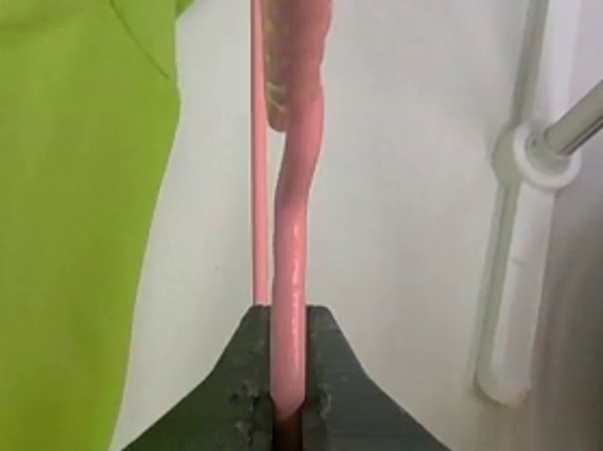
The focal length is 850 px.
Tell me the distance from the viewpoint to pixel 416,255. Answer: 58.9 cm
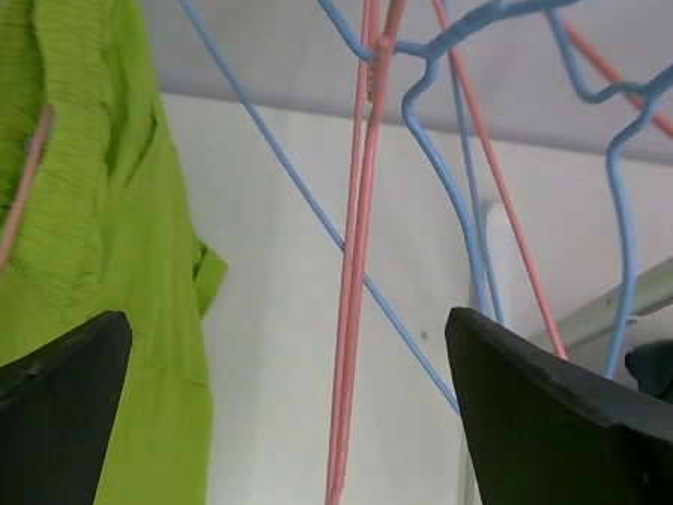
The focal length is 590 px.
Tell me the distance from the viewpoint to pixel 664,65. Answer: 60.7 cm
